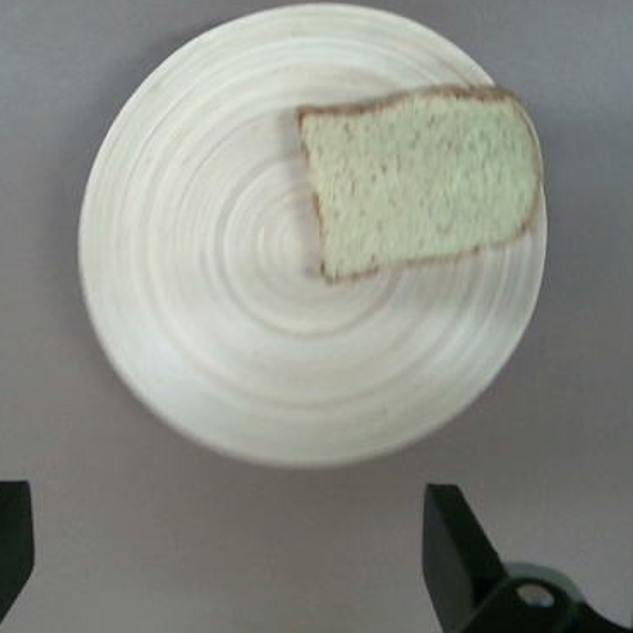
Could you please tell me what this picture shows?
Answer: It shows a slice of bread resting on a round, whitish plate, seen from above.
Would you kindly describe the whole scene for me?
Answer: A pale round plate with a pattern of concentric rings sits on a plain grey surface. A single slice of bread with a brown crust lies towards the upper right of the plate. Dark parts of the gripper can be seen at the bottom left and bottom right.
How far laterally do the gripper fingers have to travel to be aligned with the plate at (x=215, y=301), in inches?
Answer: 1.1 inches to the left
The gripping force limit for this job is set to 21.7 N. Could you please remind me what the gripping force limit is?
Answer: The gripping force limit is 21.7 N.
